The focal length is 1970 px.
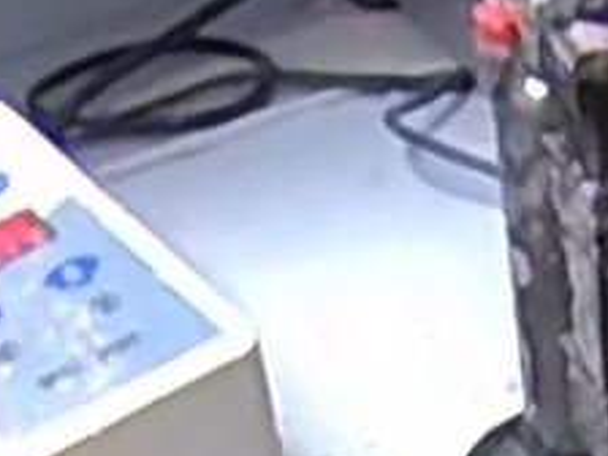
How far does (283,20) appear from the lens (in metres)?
0.680

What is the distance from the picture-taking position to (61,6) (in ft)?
2.106

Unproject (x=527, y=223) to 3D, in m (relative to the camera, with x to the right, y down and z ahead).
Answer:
(0.043, -0.001, 0.376)

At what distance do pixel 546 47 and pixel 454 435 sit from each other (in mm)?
128

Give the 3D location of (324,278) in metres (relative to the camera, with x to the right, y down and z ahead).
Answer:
(0.005, 0.013, 0.515)

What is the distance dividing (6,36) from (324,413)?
22.3cm

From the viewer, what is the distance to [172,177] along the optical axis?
1.891 ft

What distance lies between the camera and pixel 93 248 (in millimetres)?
426

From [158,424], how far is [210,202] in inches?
6.84

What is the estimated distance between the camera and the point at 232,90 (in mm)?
612

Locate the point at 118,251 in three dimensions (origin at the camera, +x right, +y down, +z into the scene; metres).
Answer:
(-0.039, 0.005, 0.424)

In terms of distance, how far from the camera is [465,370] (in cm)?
45.9

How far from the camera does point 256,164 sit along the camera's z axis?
0.573m

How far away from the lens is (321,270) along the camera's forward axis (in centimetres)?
51.9

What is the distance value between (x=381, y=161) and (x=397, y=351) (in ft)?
0.297

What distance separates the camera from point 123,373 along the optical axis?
392mm
